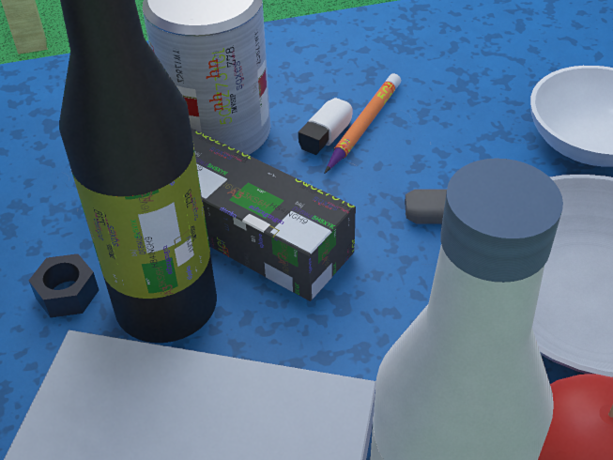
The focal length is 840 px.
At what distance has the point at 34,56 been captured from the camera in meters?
2.145

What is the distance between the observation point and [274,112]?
0.614m

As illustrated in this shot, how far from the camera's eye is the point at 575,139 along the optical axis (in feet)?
1.903

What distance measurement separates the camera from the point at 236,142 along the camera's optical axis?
1.841ft

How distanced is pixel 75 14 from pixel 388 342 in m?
0.243

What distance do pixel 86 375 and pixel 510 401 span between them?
9.48 inches

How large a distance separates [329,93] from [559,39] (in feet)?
0.638

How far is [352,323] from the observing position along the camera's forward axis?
18.93 inches

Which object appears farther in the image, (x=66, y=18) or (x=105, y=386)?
(x=105, y=386)

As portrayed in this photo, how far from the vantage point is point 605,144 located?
1.890 ft

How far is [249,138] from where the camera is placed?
22.27 inches

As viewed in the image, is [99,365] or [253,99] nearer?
[99,365]

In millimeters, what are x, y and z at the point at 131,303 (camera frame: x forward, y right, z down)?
(451, -93, 39)

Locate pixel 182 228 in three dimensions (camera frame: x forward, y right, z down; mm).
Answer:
(421, -62, -1)

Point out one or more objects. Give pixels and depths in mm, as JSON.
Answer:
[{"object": "plug", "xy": [325, 126], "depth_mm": 574}, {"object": "pen", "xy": [363, 120], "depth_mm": 590}, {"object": "can", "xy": [215, 61], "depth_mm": 511}]

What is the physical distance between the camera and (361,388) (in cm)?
41.5

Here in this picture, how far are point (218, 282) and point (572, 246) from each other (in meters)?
0.215

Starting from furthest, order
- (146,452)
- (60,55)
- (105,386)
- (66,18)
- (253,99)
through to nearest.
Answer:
(60,55)
(253,99)
(105,386)
(146,452)
(66,18)
